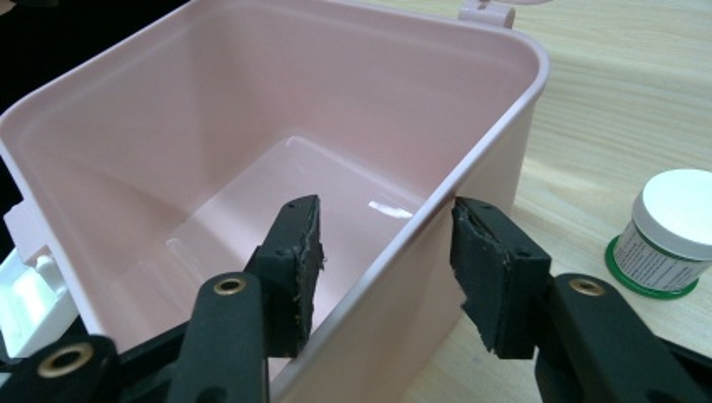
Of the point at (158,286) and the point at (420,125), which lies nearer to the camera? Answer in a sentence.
The nearer one is the point at (420,125).
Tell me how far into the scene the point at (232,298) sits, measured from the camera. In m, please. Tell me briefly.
About 0.063 m from the camera.
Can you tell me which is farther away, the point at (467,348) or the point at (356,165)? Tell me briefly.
the point at (356,165)
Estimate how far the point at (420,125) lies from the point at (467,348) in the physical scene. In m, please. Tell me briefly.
Looks like 0.122 m.
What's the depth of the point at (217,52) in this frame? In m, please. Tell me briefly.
Maybe 0.247 m.
